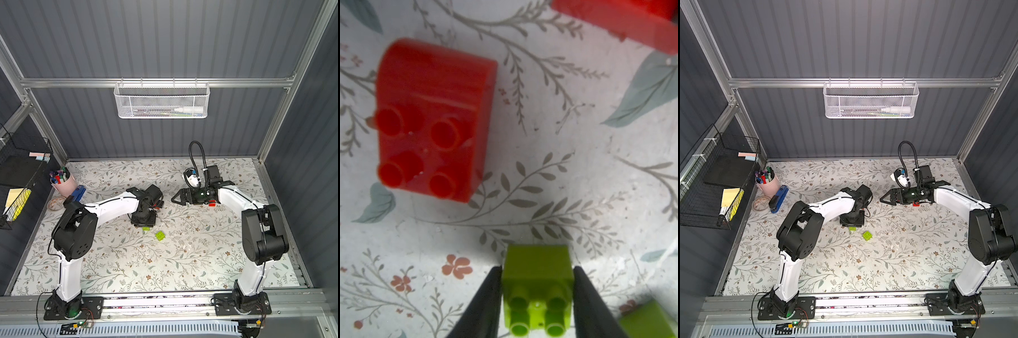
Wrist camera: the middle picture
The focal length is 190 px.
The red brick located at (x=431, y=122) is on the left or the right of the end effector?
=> Left for the red brick located at (x=431, y=122).
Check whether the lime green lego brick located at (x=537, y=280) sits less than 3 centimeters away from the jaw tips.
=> Yes
